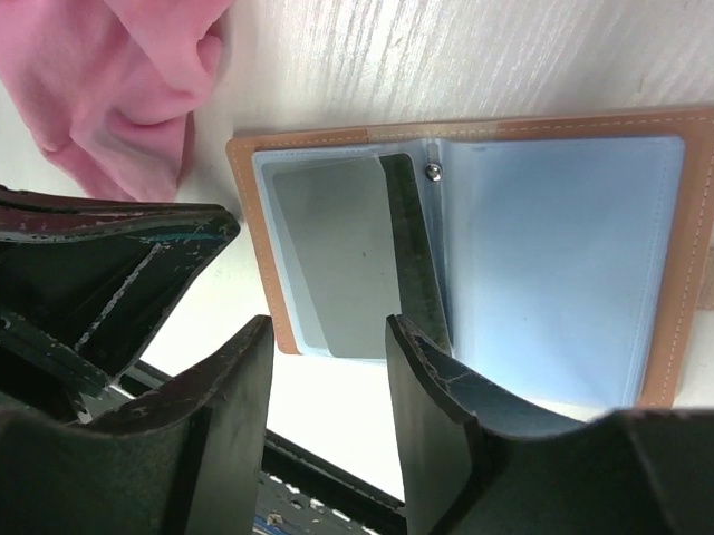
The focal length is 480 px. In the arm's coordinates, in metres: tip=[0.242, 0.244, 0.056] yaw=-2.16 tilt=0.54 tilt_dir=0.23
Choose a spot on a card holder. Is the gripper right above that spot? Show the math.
Card holder: at (695, 128)
Where the gripper would land: (373, 262)
Offset right in the picture: about 0.086 m
Offset up in the picture: about 0.058 m
Picture right, in the arm's axes = (cos(yaw), sin(yaw)) = (cos(-2.16), sin(-2.16)) = (-0.556, -0.831)
Picture up, in the arm's axes = (-sin(yaw), cos(yaw)) = (0.831, -0.556)
Move = offset right * picture right + offset up * picture up = 0.086 * (-0.556, -0.831) + 0.058 * (0.831, -0.556) = (0.000, -0.104) m
Target = tip + move = (0.242, 0.244) + (0.000, -0.104) = (0.242, 0.140) m
Distance to move = sqrt(0.000^2 + (-0.104)^2) = 0.104 m
Lined up (within 0.02 m)? 0.104 >= 0.02, so no
